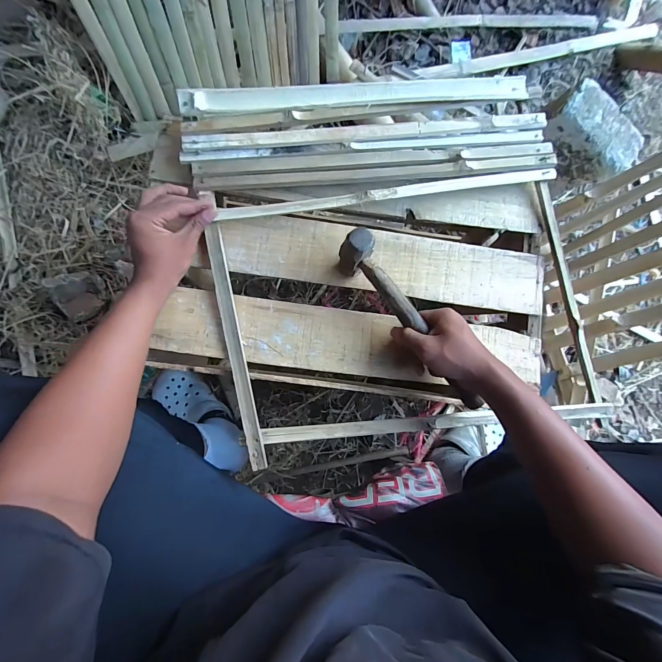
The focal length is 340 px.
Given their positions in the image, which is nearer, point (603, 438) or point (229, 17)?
point (229, 17)

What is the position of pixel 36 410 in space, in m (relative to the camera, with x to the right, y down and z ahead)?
(-0.263, 0.071, 0.300)

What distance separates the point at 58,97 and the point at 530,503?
1101mm

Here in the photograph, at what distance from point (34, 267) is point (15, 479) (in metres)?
0.670

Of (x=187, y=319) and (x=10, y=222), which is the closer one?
(x=187, y=319)

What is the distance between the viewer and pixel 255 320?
47.3 cm

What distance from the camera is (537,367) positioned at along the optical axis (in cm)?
48.6

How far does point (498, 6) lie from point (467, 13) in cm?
8.9

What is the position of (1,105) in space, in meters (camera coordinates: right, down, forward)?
(-0.723, -0.495, 0.738)

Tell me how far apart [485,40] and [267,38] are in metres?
0.579

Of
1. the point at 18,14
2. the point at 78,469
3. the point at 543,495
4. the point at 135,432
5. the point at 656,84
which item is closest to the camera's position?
the point at 78,469

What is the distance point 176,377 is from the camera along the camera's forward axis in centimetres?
73.6

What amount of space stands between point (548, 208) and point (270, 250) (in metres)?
0.415

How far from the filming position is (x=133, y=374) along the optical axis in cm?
37.0

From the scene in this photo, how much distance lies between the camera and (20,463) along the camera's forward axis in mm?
273

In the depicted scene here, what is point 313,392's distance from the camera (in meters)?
0.786

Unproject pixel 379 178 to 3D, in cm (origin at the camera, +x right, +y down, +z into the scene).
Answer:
(7.1, -22.3, 49.1)

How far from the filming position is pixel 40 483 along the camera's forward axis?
0.896 ft

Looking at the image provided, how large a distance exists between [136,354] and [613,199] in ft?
2.993

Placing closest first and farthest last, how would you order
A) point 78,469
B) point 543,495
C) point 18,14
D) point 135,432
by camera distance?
point 78,469
point 543,495
point 135,432
point 18,14

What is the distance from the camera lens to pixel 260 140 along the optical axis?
0.469m

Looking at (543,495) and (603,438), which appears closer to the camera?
(543,495)

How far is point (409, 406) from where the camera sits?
824 mm
